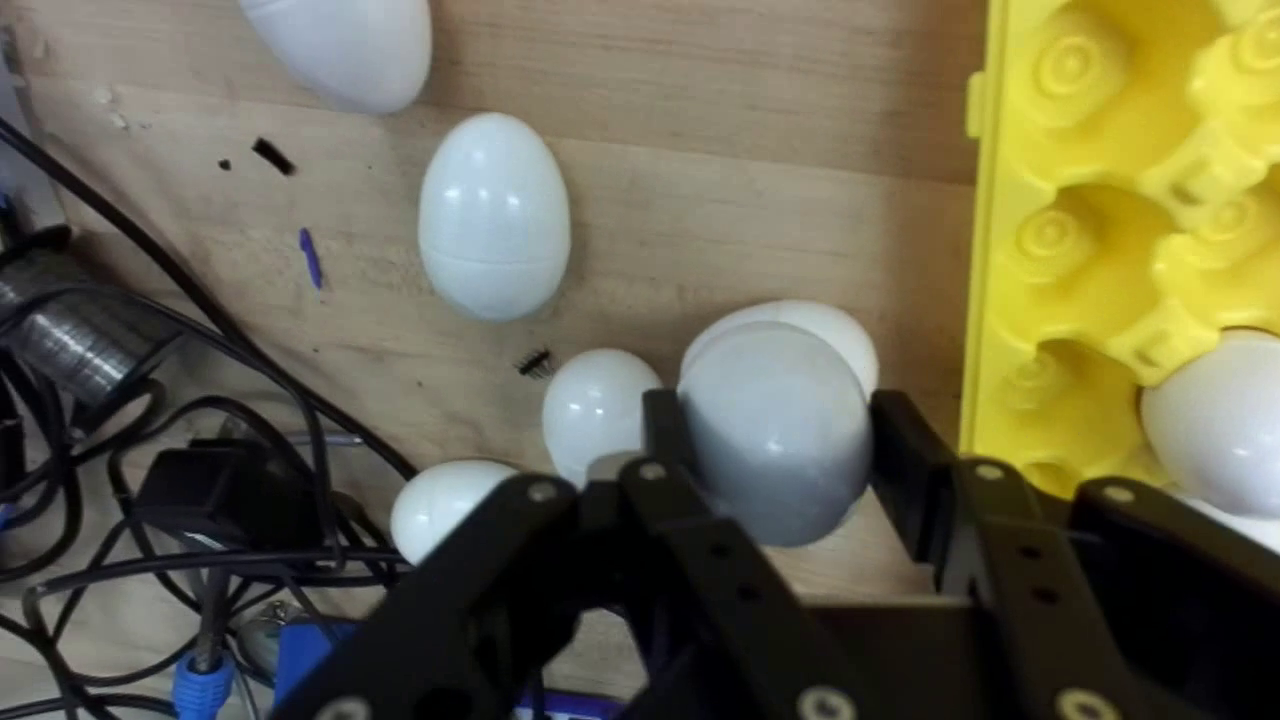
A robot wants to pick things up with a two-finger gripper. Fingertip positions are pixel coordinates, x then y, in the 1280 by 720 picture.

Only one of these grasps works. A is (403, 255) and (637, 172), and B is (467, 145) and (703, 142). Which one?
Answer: A

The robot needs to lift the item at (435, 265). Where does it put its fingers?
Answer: [[416, 202], [606, 211]]

